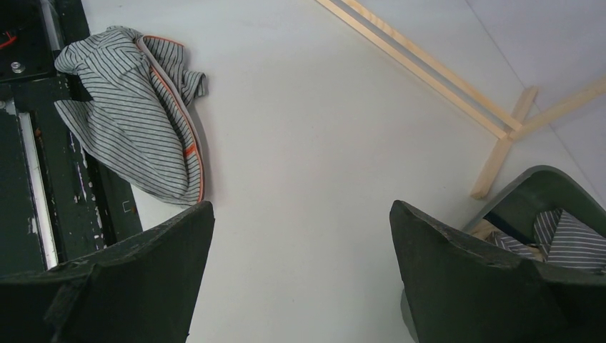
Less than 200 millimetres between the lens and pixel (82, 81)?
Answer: no
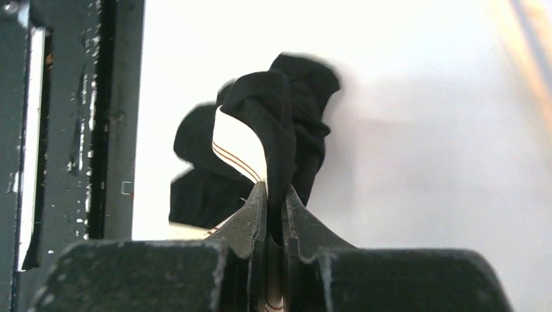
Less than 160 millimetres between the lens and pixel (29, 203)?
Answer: no
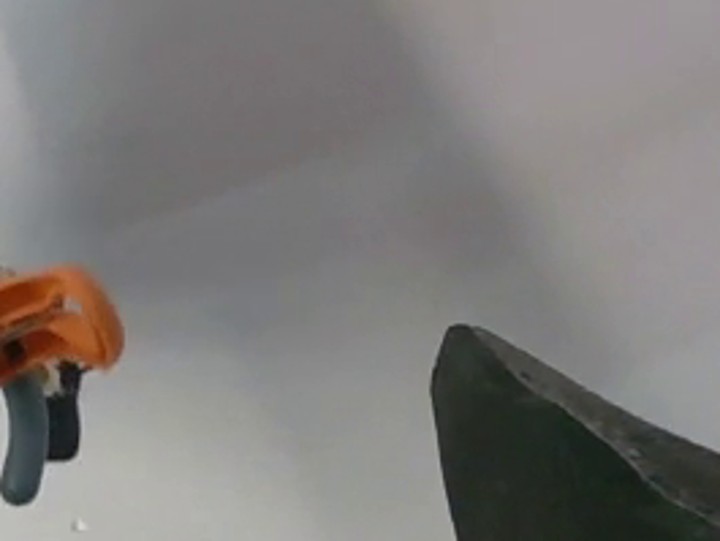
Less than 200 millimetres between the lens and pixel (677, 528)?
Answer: yes
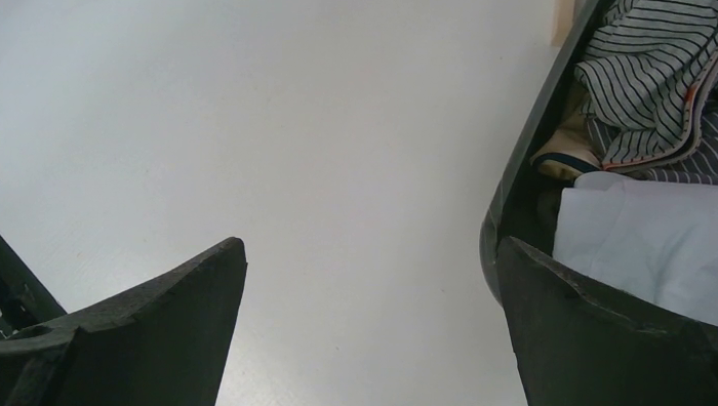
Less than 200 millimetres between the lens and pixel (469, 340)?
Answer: no
